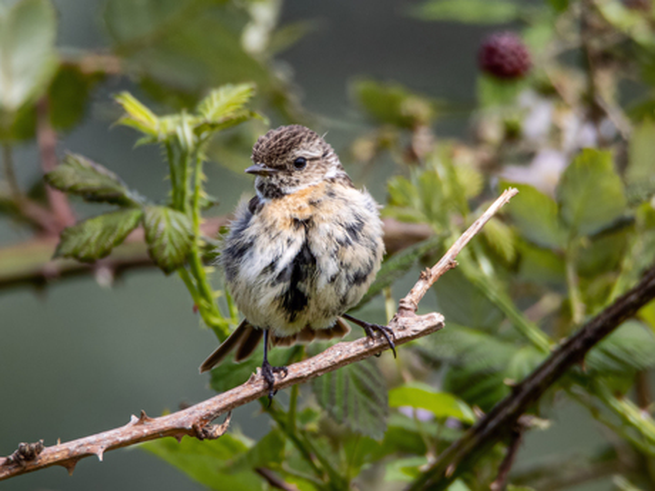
More than 200mm between the camera and the blackberry @ (504, 56)? True or false?
true
The spot at (47, 23) is how far from the camera?
The spot at (47, 23) sits about 487mm away.
Tell me the distance from the camera to the bird @ (299, 251).
Roughly 372mm.
Looking at this photo, what's the depth of the spot at (430, 202)?
The depth is 367mm.
Report the depth value at the spot at (499, 357).
About 358mm.
Quick sanity check: the spot at (194, 184) more than 200mm out from the camera? True or false?
true
